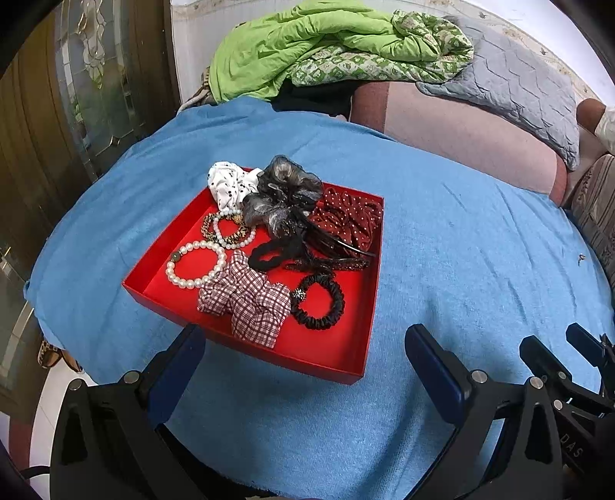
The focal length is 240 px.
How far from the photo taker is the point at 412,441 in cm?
14.2

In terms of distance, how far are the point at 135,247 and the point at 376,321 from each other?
313 millimetres

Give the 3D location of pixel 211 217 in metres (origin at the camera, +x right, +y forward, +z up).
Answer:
(-0.121, 0.285, 0.051)

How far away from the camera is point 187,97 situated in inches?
34.28

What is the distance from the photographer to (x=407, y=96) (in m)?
0.493

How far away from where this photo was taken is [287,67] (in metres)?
0.550

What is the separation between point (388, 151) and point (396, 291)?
38.2 cm

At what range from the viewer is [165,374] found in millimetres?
66

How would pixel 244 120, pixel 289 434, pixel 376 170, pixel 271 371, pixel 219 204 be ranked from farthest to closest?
pixel 244 120 → pixel 376 170 → pixel 219 204 → pixel 271 371 → pixel 289 434

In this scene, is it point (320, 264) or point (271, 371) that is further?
point (320, 264)

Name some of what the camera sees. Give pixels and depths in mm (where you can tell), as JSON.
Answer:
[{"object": "grey pillow", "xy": [511, 84]}, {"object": "green quilt", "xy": [307, 42]}, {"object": "red tray", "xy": [338, 346], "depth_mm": 200}, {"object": "large pearl bracelet", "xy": [196, 264]}, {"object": "black scrunchie", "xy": [318, 303], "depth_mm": 227}, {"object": "checked fabric bow", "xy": [246, 300], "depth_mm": 190}]

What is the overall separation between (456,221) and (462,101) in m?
0.440

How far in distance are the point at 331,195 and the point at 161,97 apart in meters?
1.088

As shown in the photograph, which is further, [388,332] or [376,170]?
[376,170]

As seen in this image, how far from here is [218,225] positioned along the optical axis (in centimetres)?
29.0

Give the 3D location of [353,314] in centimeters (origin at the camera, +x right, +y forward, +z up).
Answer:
(4.6, 22.1, -5.6)

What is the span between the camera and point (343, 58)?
0.493m

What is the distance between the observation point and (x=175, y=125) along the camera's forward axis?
1.794 feet
